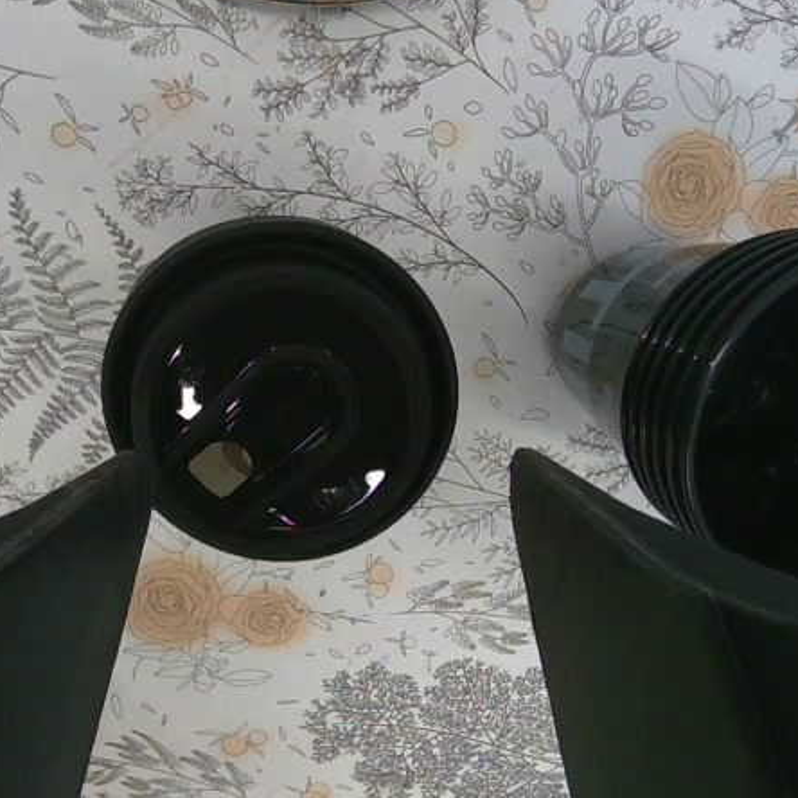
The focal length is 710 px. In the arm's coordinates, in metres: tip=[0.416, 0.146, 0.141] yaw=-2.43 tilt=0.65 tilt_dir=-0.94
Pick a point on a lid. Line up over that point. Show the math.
Lid: pixel (281, 380)
Going straight down, the gripper lands at: (324, 435)
Error right in the image: about -0.010 m
Error up in the image: about 0.014 m
Image right, in the arm's axes = (cos(yaw), sin(yaw)) = (cos(-2.43), sin(-2.43)) = (-0.757, -0.653)
Image up, in the arm's axes = (-sin(yaw), cos(yaw)) = (0.653, -0.757)
Move = error right * image right + error up * image up = -0.010 * (-0.757, -0.653) + 0.014 * (0.653, -0.757) = (0.017, -0.004) m
Goal = tip + move = (0.416, 0.146) + (0.017, -0.004) = (0.433, 0.142) m
Length of the move = sqrt(0.017^2 + (-0.004)^2) = 0.017 m
Lined up already (within 0.02 m)? 0.017 < 0.02, so yes
